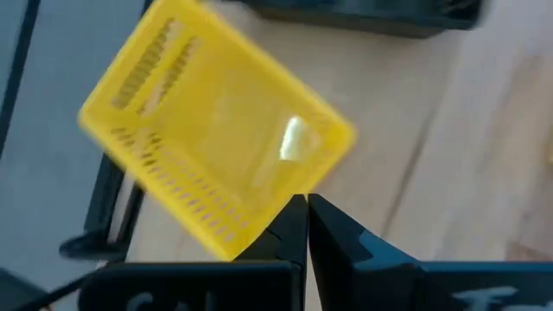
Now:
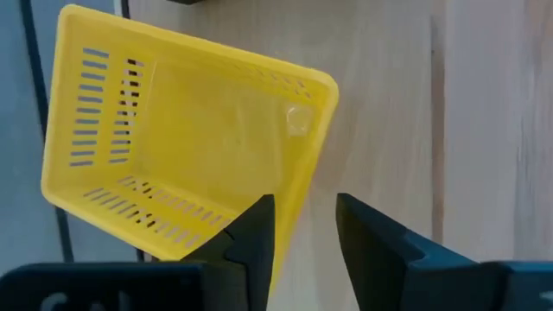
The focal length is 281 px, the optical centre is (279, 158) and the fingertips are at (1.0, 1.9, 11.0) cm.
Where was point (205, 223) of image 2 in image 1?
[197, 186]
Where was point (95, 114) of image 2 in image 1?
[150, 67]
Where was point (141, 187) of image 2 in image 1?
[155, 141]
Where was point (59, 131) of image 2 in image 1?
[117, 72]
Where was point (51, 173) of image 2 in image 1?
[93, 104]
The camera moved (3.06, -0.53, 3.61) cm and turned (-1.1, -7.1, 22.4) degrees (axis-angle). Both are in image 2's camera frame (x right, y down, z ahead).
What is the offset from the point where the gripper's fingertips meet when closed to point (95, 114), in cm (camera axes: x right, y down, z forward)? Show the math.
In image 1: (150, 67)
Lens distortion: small
Corrected for the turn = (150, 67) rotated by (1.1, 7.1, -22.4) degrees = (165, 113)
Parallax in x = 165 - 95 = 70 px
Pixels from centre = 165 - 279 = -114 px
Depth = (focal length · move right - pixels from centre · move ahead) / parallax = (281 · 3.06 - (-114) · 3.61) / 70 = (859.86 - (-411.54)) / 70 = 1271.4 / 70 = 18.2 cm
Right of the camera ≈ -12.1 cm
Down from the camera ≈ -2.8 cm
From the fingertips = (right, down, depth) - fingertips = (-12.1, -2.8, 18.2) - (1.0, 1.9, 11.0) = (-13.1, -4.7, 7.2) cm
Between the fingers? no
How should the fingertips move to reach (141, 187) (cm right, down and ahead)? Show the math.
In image 1: (155, 141)
Lens distortion: small
Corrected for the turn = (155, 141) rotated by (1.1, 7.1, -22.4) degrees = (196, 176)
Parallax in x = 196 - 141 = 55 px
Pixels from centre = 196 - 279 = -83 px
Depth = (focal length · move right - pixels from centre · move ahead) / parallax = (281 · 3.06 - (-83) · 3.61) / 55 = (859.86 - (-299.63)) / 55 = 1159.49 / 55 = 21.1 cm
Right of the camera ≈ -10.5 cm
Down from the camera ≈ 2.3 cm
From the fingertips = (right, down, depth) - fingertips = (-10.5, 2.3, 21.1) - (1.0, 1.9, 11.0) = (-11.5, 0.4, 10.1) cm
Between the fingers? no
